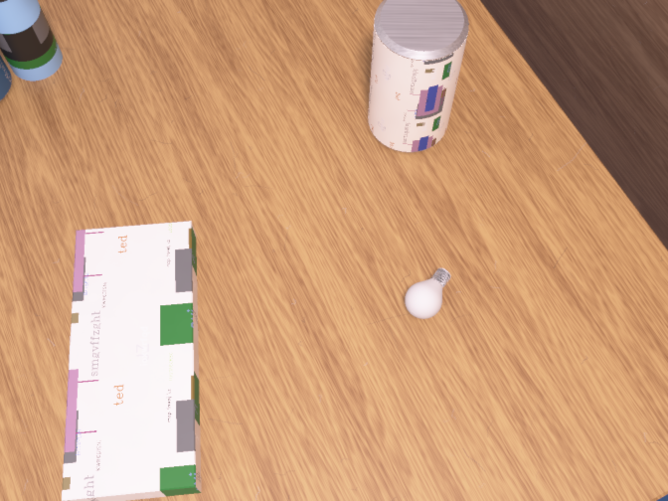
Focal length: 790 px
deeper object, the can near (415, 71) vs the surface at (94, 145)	surface at (94, 145)
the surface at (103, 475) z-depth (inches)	20.0
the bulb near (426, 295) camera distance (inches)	22.0
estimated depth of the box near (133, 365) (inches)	21.2
